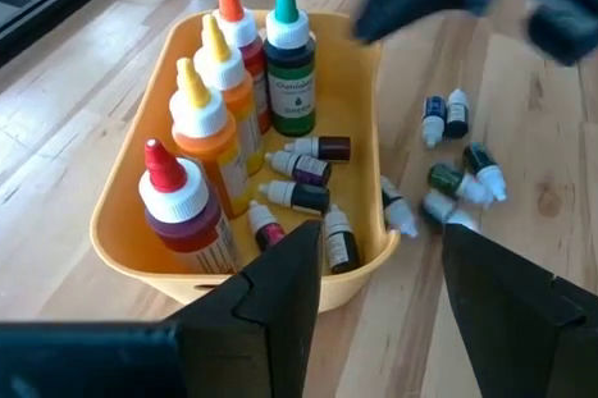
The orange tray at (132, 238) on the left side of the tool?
yes

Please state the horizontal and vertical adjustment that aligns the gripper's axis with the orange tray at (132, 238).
117 mm to the left / 44 mm down

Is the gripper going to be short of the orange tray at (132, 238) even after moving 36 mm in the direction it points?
yes

